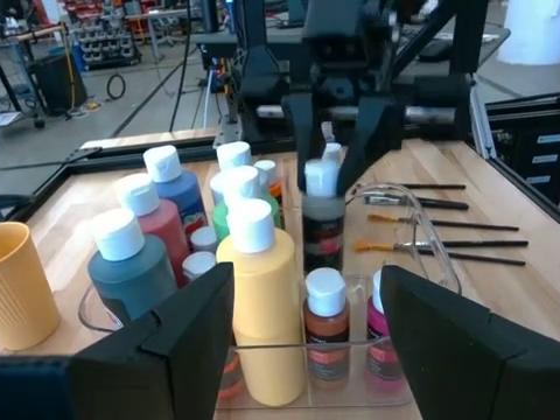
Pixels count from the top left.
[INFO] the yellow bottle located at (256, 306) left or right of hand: left
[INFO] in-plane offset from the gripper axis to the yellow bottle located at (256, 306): 2.1 centimeters to the left and 7.7 centimeters down
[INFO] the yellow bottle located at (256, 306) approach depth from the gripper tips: 10.2 centimeters
